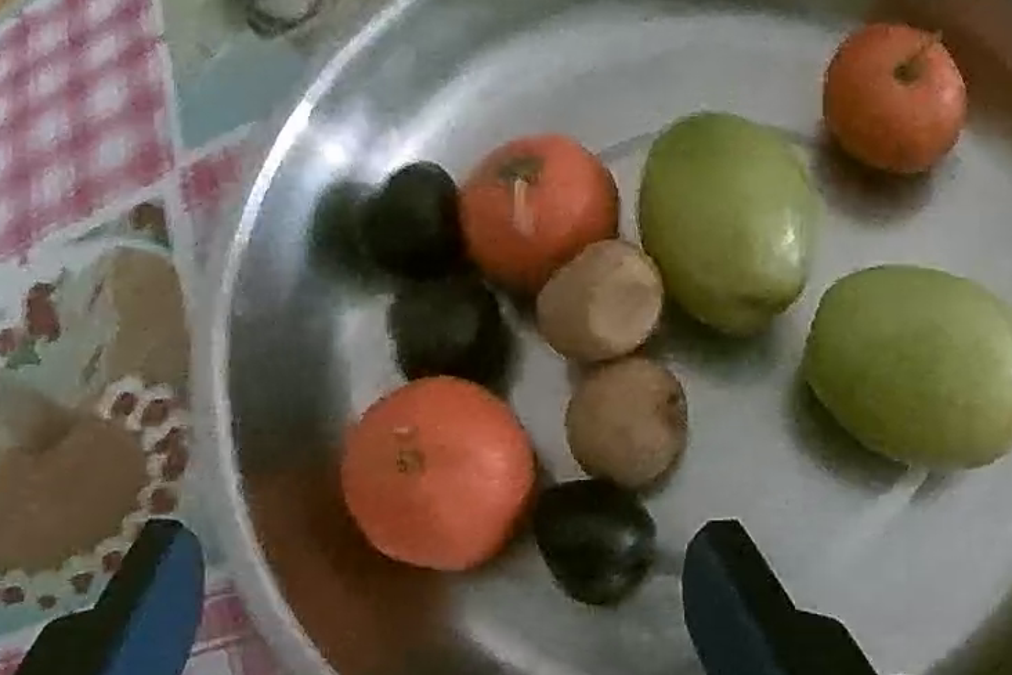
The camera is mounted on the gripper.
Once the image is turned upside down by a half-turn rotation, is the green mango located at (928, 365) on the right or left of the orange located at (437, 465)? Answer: left
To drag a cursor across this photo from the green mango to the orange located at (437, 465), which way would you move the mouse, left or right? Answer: left
